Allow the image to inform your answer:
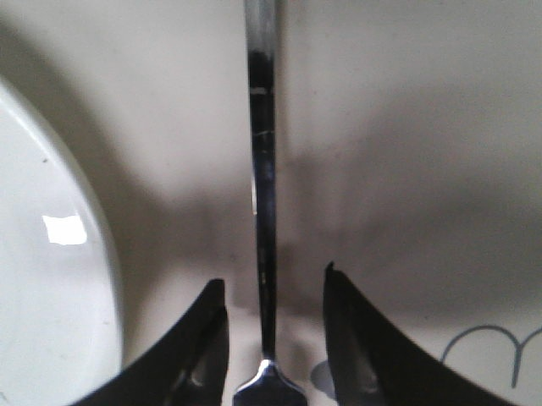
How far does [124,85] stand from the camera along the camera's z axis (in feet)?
0.386

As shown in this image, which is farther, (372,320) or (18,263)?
(18,263)

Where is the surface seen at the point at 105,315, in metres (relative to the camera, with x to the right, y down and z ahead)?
(-0.052, 0.039, 0.135)

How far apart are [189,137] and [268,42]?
0.035 m

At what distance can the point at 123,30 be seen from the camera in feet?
0.373

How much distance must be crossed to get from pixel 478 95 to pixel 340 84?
3.8 cm

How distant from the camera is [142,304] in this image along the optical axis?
0.453ft

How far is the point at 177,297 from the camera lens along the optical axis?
0.137 metres

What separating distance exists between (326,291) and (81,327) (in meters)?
0.085

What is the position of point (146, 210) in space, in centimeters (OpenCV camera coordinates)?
(-3.8, 0.5, 12.8)

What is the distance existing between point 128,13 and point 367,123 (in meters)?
0.072

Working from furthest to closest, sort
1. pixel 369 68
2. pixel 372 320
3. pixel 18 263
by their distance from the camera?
pixel 18 263 → pixel 369 68 → pixel 372 320

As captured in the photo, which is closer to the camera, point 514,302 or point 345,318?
point 345,318

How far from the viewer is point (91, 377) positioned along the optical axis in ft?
0.469

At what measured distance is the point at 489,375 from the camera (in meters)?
0.136

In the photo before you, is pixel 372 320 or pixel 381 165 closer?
pixel 372 320

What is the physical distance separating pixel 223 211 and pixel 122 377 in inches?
2.50

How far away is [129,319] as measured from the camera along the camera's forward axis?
5.52 inches

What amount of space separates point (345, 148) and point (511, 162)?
0.047 metres

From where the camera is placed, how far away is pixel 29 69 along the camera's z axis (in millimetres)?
118

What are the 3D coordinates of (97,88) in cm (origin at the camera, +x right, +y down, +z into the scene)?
(-4.8, -3.0, 11.8)

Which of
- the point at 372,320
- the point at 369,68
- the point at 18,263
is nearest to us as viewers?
the point at 372,320

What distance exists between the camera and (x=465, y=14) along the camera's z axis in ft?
0.361
